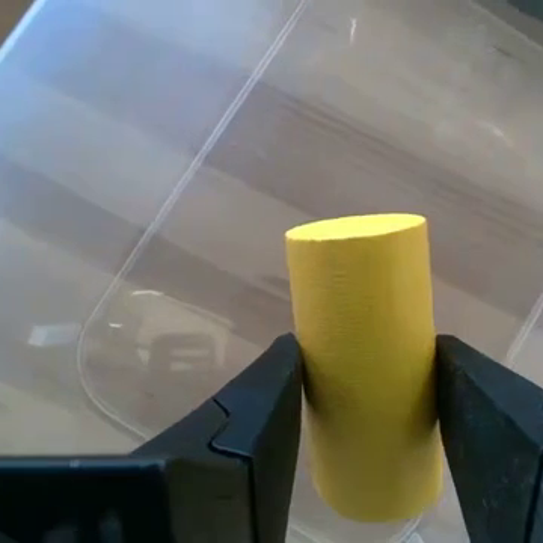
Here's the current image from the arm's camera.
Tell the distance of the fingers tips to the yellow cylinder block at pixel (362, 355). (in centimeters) 1.8 centimeters
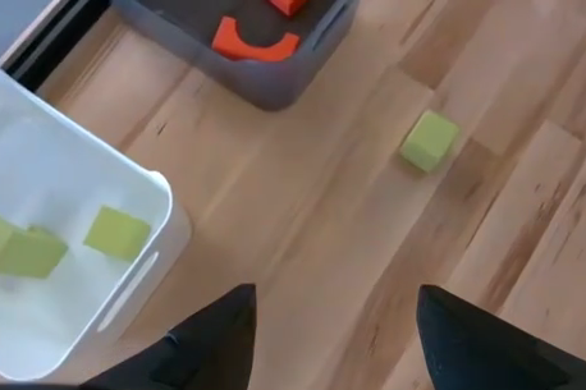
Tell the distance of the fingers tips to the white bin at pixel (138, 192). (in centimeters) 26.1 centimeters
